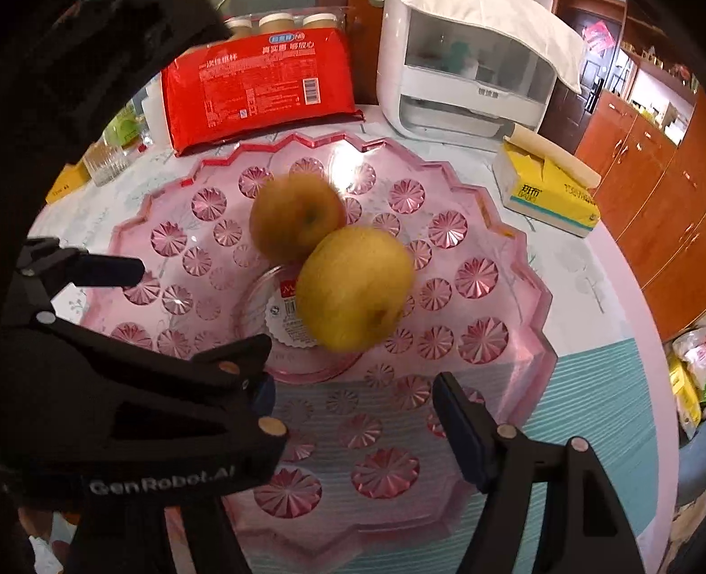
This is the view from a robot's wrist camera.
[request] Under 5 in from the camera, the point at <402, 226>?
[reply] No.
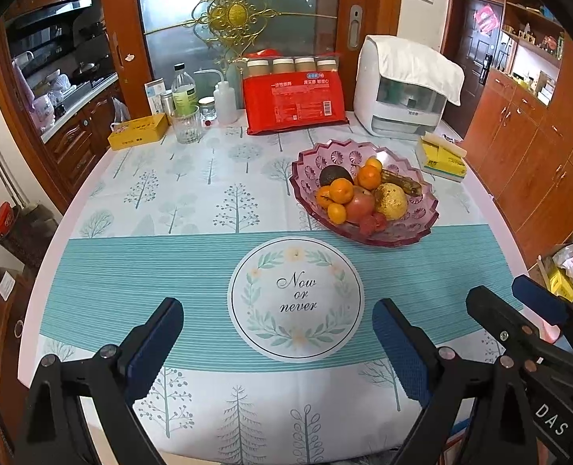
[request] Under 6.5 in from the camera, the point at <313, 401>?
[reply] No.
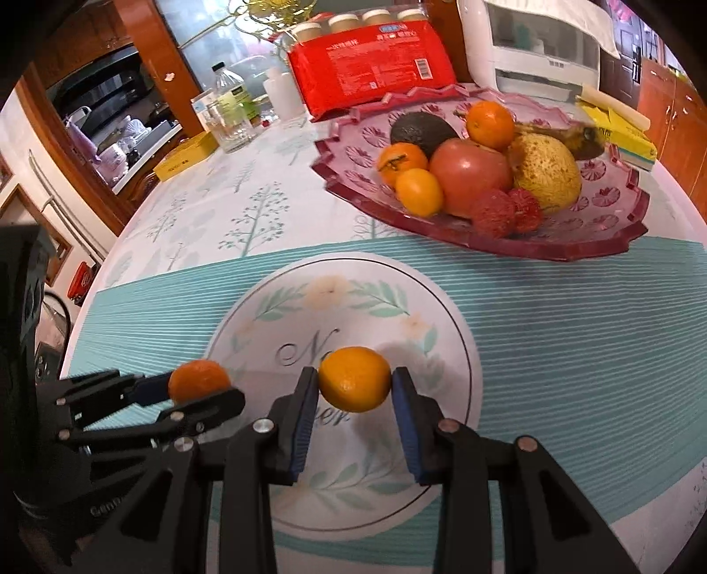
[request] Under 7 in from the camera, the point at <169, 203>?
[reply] No.
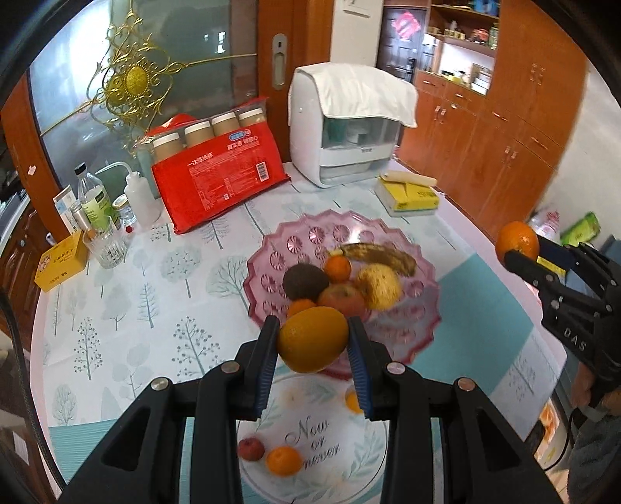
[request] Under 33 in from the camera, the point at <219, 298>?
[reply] Yes.
